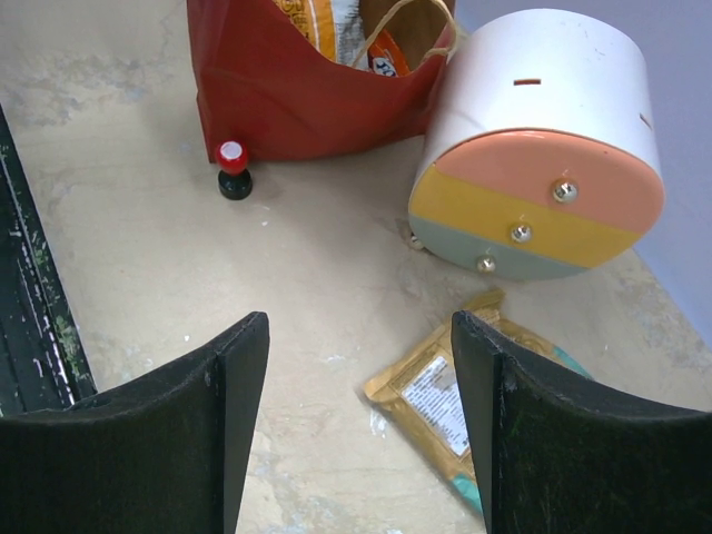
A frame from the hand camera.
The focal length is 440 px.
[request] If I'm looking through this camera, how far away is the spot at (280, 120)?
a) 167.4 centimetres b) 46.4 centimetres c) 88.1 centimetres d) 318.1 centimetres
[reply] b
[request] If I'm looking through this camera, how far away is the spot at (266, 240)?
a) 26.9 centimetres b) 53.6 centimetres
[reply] b
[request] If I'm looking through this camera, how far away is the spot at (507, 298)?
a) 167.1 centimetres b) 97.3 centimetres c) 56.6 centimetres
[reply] c
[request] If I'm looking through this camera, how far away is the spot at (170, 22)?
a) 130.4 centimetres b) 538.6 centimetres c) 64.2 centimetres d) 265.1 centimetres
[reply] c
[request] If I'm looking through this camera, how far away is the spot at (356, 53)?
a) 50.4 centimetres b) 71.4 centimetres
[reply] a
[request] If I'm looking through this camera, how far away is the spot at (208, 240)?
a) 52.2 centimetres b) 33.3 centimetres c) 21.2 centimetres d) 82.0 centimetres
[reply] a
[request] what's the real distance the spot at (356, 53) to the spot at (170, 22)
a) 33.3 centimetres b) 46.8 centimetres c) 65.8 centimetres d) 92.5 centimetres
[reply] a
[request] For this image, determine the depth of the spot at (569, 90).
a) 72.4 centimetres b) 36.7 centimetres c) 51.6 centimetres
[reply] b
